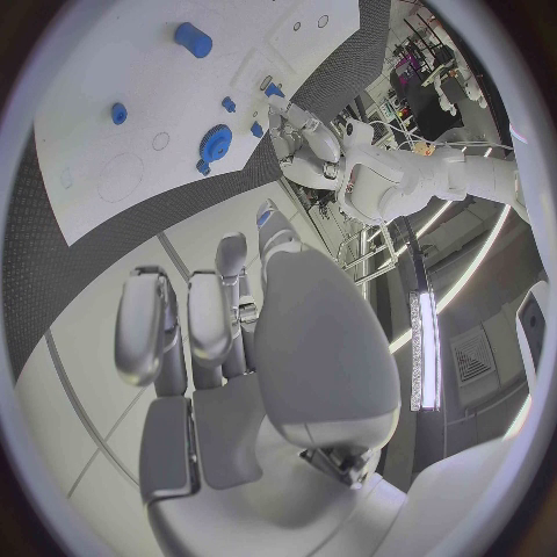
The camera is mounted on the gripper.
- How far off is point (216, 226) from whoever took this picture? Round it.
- about 116 cm
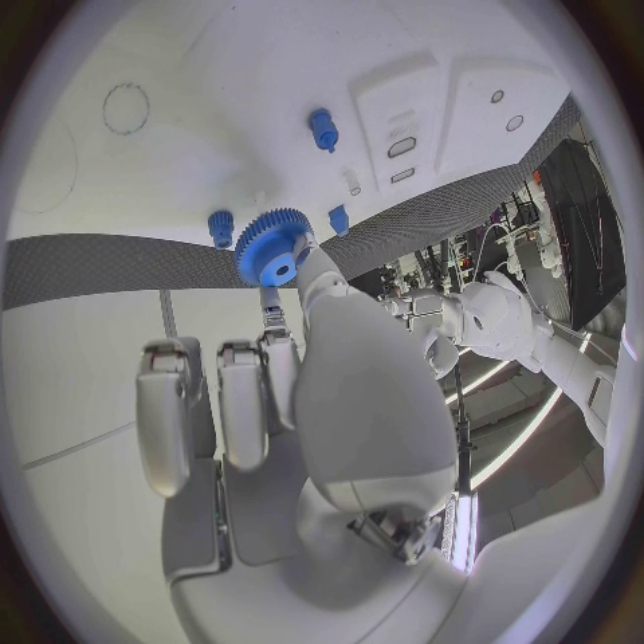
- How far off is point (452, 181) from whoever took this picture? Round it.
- about 17 cm
